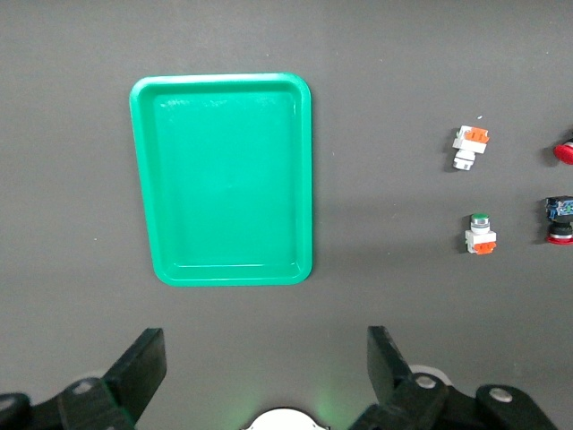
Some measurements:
[request] Ignore everything else; how wide is the green tray at (222,180)? I need it in mm. Roughly is fine.
[reply] approximately 264 millimetres
[request] What distance separates the white buttons at (471,146) from the camera? I need it in mm. Roughly is fine.
[reply] approximately 520 millimetres
